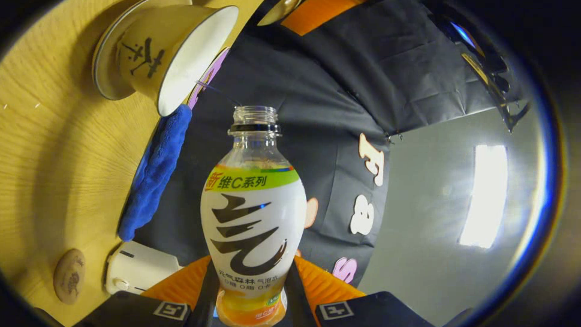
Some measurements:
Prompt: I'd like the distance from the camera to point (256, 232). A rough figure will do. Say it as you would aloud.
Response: eight centimetres

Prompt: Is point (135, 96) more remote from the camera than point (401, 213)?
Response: no

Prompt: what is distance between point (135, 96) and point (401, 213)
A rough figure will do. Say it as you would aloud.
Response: one hundred seventy-six centimetres

